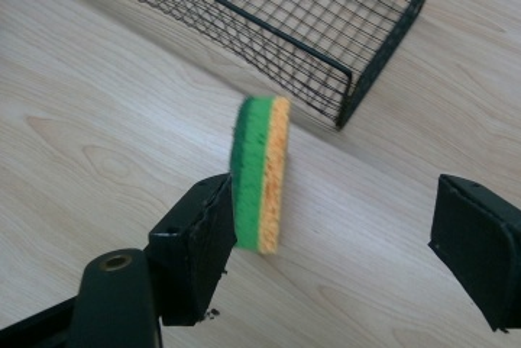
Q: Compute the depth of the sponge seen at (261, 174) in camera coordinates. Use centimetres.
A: Approx. 14.5 cm.
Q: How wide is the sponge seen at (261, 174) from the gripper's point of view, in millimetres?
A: Approx. 25 mm.
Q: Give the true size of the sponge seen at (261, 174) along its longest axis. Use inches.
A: Approx. 2.9 in.
